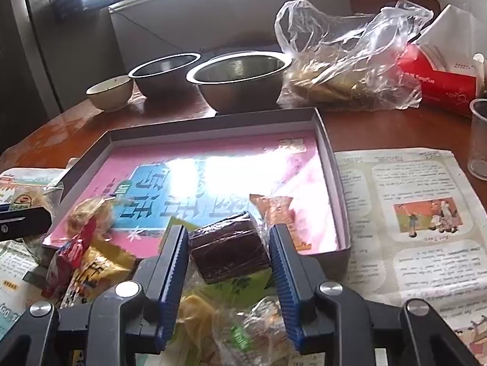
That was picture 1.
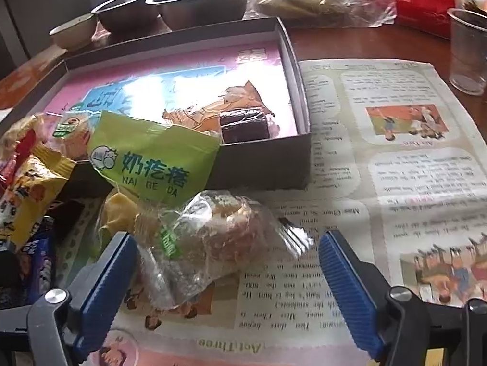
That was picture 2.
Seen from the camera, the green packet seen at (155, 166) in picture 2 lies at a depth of 6.0 inches.
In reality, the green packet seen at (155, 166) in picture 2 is 1.7 inches wide.
